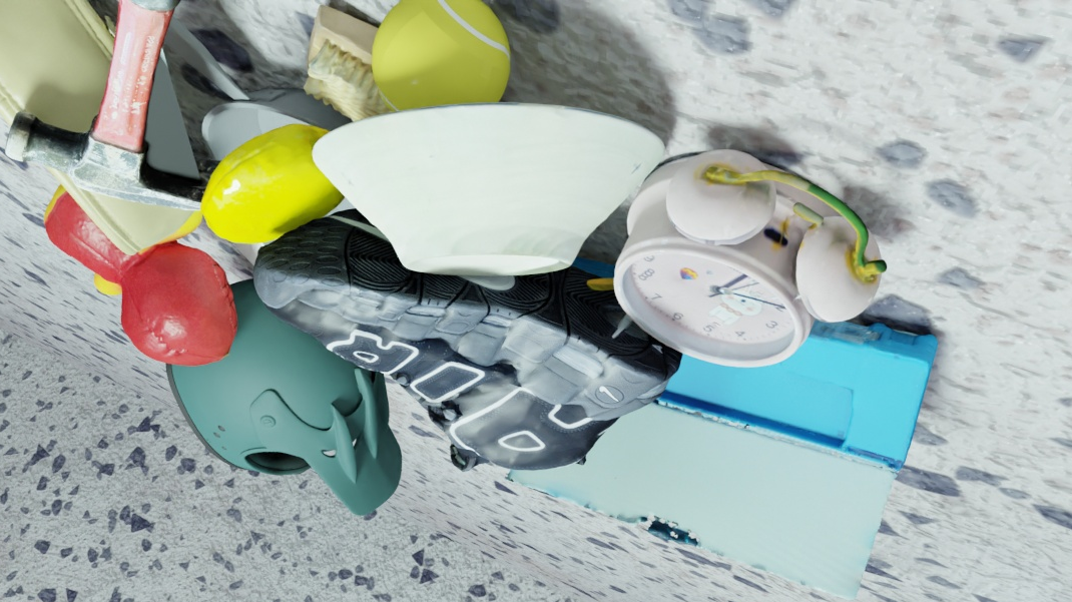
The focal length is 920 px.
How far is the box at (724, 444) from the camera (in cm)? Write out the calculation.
Opposite edges: (508, 473), (855, 593)
True size across the view ~ 24.0 cm
Size in pixels = sqrt((855 - 508)**2 + (593 - 473)**2) = 367 px
Depth = focal length * true size / size in pixels = 920 * 24.0 / 367 = 60.2 cm
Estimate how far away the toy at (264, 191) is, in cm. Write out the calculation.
Opposite edges: (203, 192), (326, 133)
True size across the view ~ 7.9 cm
Size in pixels = sqrt((326 - 203)**2 + (192 - 133)**2) = 136 px
Depth = focal length * true size / size in pixels = 920 * 7.9 / 136 = 53.4 cm
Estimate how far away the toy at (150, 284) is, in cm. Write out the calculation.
Opposite edges: (47, 235), (237, 321)
True size across the view ~ 19.3 cm
Size in pixels = sqrt((237 - 47)**2 + (321 - 235)**2) = 209 px
Depth = focal length * true size / size in pixels = 920 * 19.3 / 209 = 85.0 cm
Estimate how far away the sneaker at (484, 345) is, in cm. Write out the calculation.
Opposite edges: (303, 226), (584, 458)
True size across the view ~ 22.6 cm
Size in pixels = sqrt((584 - 303)**2 + (458 - 226)**2) = 364 px
Depth = focal length * true size / size in pixels = 920 * 22.6 / 364 = 57.1 cm
